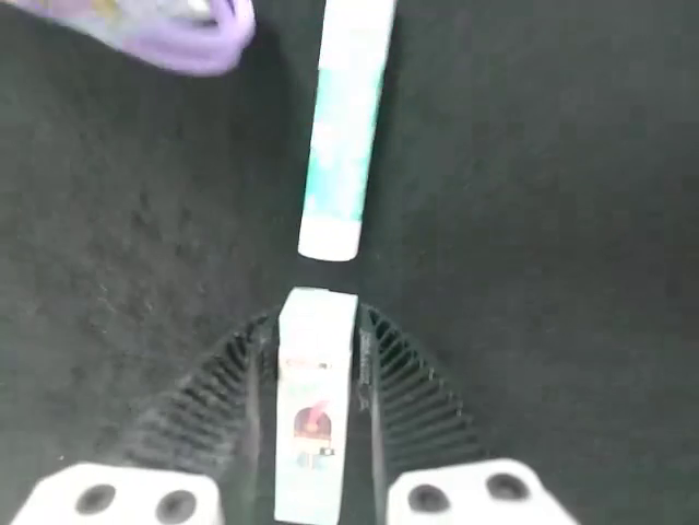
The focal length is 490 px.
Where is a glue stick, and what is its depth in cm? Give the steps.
Pixel: (357, 26)
Endpoints: (314, 124), (373, 132)
Span in the image = √((373 − 314)² + (132 − 124)²) = 60 px
Real span ≈ 2.0 cm
Depth = focal length × real span / span in the image = 490 × 2.0 / 60 = 16.3 cm
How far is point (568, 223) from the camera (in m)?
0.177
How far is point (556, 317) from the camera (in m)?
0.184
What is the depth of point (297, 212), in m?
0.190
